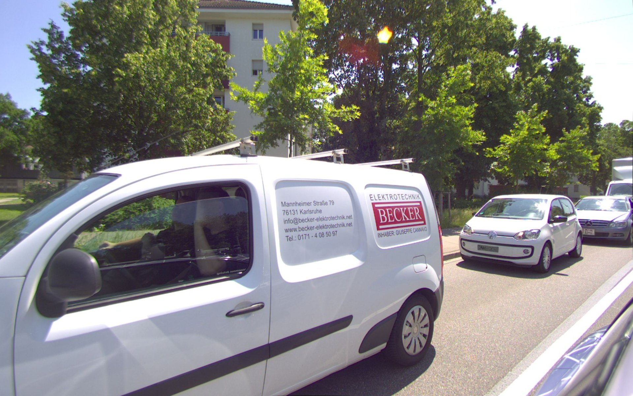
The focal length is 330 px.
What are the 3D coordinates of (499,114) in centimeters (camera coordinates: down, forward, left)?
(-635, 2688, -1536)

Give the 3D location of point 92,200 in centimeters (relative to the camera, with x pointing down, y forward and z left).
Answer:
(3, 148, 100)

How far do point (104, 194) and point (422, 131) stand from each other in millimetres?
13503

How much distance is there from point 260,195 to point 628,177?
2199 centimetres

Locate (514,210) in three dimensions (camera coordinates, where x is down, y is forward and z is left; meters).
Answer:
(0.38, 8.14, -5.03)

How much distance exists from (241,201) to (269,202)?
27 centimetres

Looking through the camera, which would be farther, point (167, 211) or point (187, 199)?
point (167, 211)

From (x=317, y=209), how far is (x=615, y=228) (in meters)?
11.4

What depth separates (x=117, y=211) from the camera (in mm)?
1645

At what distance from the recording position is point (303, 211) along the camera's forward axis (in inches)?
88.1

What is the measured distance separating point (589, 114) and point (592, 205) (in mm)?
28554

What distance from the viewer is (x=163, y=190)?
169 centimetres

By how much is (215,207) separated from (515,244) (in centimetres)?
619

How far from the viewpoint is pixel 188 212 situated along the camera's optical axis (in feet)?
5.78

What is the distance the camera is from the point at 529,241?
20.0 feet

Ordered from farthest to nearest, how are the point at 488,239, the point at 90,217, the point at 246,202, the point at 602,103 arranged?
the point at 602,103 > the point at 488,239 > the point at 246,202 > the point at 90,217

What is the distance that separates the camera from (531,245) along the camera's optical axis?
6070mm

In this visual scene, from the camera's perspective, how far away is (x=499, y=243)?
21.1 ft

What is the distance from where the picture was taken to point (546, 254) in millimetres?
6173

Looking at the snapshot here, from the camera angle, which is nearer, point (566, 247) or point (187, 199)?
point (187, 199)

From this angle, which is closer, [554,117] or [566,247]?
[566,247]

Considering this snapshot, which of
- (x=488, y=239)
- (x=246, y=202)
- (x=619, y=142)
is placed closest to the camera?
(x=246, y=202)

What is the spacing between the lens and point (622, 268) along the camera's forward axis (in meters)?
6.44
